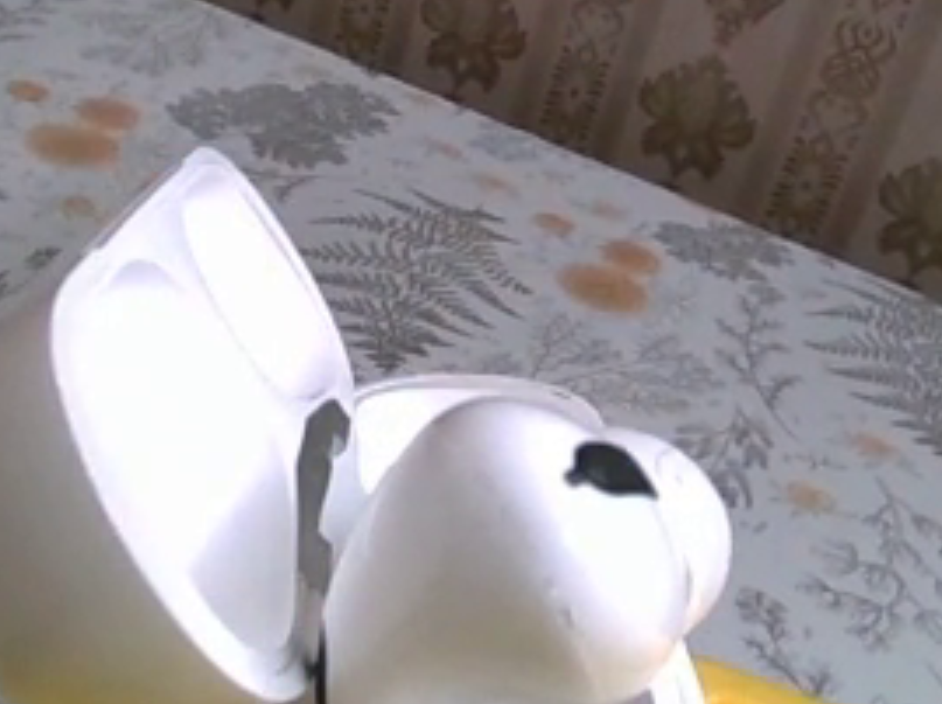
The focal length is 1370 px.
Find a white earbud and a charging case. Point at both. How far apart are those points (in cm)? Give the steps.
White earbud: at (537, 558), depth ~ 6.2 cm
Charging case: at (124, 558), depth ~ 6.4 cm
Difference across the image ~ 1.9 cm
Depth difference = 6.4 - 6.2 = 0.2 cm
Straight-line distance = sqrt(difference across the image**2 + depth difference**2) = sqrt(1.9**2 + 0.2**2) = 1.9 cm
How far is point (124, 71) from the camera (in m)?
0.677
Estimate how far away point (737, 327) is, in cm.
59.6
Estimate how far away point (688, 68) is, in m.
0.755
